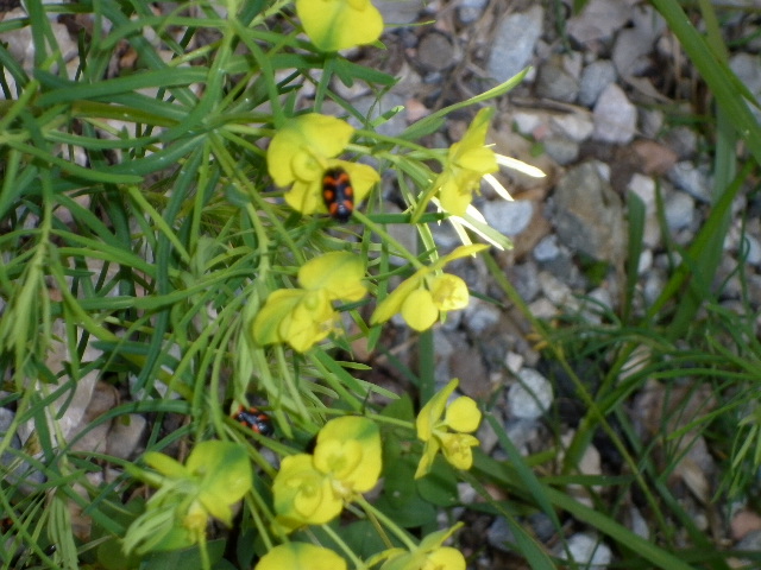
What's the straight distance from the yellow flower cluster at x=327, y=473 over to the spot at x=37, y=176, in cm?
roughly 8.0 cm
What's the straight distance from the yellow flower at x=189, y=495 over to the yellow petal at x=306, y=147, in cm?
roughly 5.9 cm
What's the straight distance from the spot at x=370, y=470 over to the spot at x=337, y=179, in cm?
roughly 4.8 cm
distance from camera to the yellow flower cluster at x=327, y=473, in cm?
roughly 20.2 cm
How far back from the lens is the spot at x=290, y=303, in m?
roughly 0.205 m
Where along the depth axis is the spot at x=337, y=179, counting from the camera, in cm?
roughly 20.3 cm
